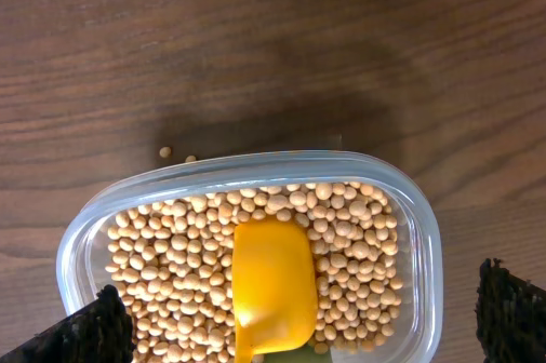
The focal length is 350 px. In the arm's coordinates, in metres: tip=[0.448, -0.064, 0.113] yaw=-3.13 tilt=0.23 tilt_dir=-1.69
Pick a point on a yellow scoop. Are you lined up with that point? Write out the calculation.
Yellow scoop: pixel (275, 292)
Where the gripper would land: (286, 234)
Error right in the picture ≈ -0.004 m
Error up in the picture ≈ -0.023 m
Picture right, in the arm's axes = (cos(yaw), sin(yaw)) = (cos(-3.13), sin(-3.13)) = (-1.000, -0.012)
Picture up, in the arm's axes = (-sin(yaw), cos(yaw)) = (0.012, -1.000)
Move = error right × picture right + error up × picture up = -0.004 × (-1.000, -0.012) + (-0.023) × (0.012, -1.000) = (0.004, 0.023) m
Target = tip + move = (0.448, -0.064) + (0.004, 0.023) = (0.452, -0.041) m
Length of the move = √(0.004² + 0.023²) = 0.023 m
Lined up (within 0.02 m)? 0.023 ≥ 0.02, so no
